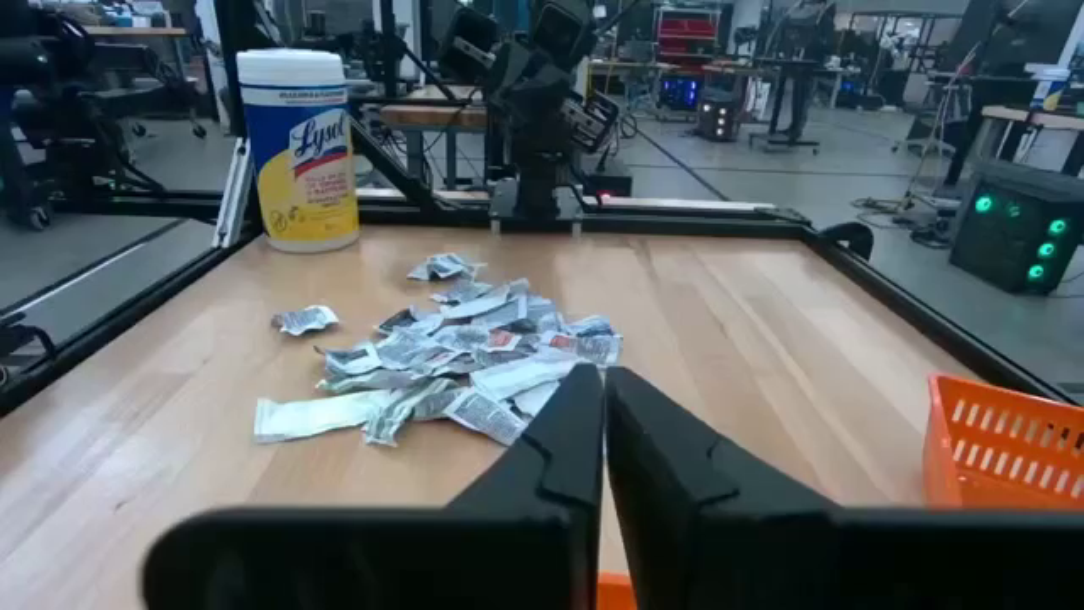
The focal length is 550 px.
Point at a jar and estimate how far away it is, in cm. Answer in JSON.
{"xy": [302, 149], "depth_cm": 56.1}
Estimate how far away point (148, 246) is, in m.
0.557
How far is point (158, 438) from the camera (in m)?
0.315
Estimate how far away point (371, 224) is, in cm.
67.9
